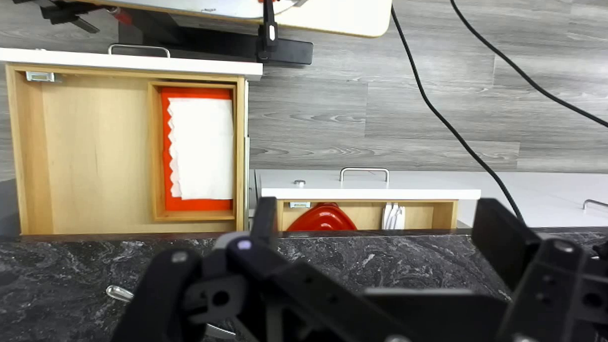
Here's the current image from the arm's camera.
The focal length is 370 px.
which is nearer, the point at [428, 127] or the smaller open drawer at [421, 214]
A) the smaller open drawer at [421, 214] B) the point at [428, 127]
A)
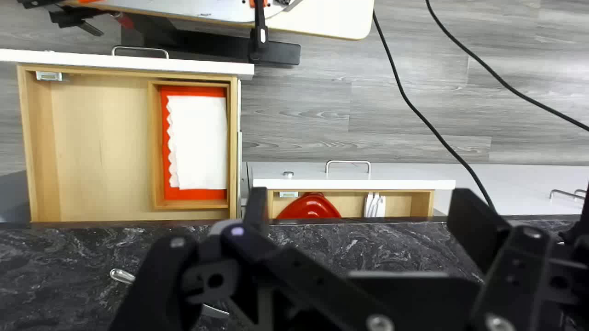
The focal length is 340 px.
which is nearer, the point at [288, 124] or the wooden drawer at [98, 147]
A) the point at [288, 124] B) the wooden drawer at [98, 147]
B)
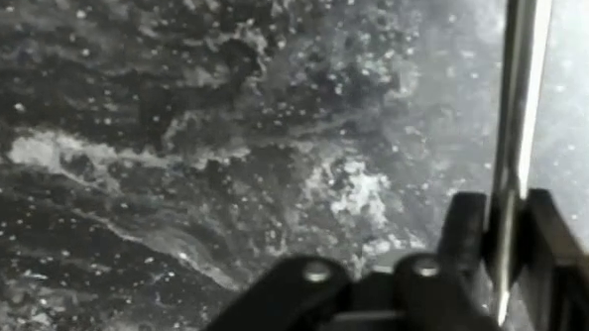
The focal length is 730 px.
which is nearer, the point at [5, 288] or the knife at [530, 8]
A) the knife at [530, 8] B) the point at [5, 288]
A)
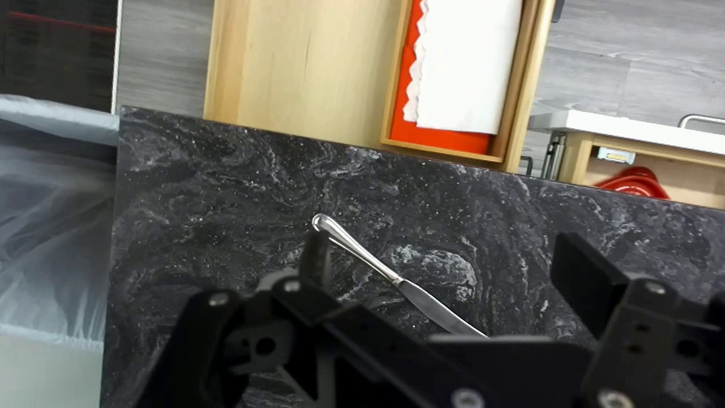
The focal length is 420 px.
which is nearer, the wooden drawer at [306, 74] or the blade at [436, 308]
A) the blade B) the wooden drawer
A)
